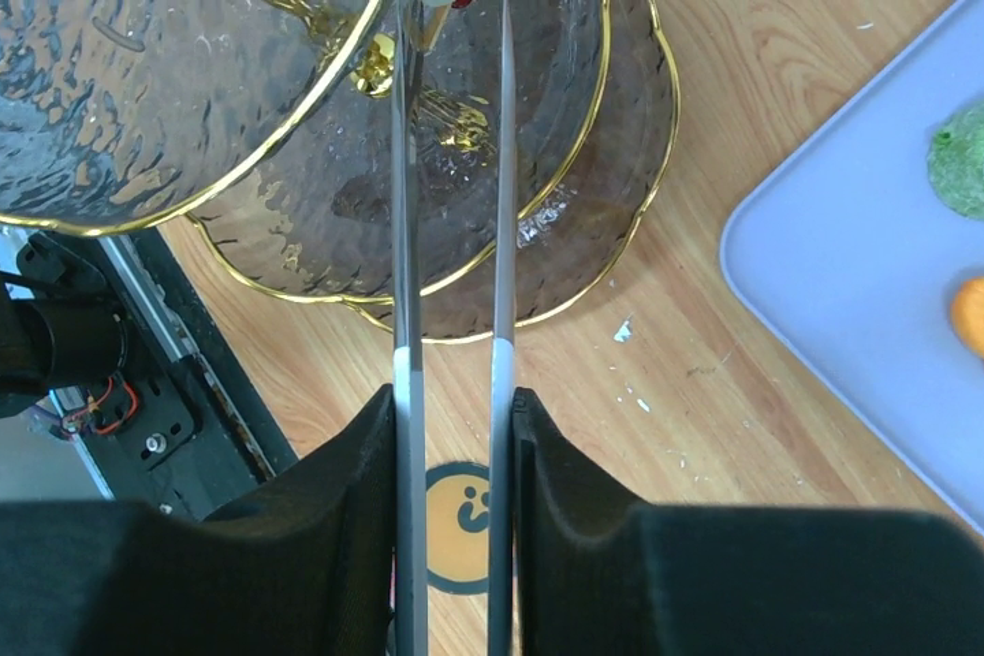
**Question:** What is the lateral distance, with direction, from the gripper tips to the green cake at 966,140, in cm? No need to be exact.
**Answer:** Right: 22 cm

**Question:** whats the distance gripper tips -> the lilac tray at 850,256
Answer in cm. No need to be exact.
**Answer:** 24 cm

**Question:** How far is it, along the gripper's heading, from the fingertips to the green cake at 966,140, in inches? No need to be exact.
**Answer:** 6 in

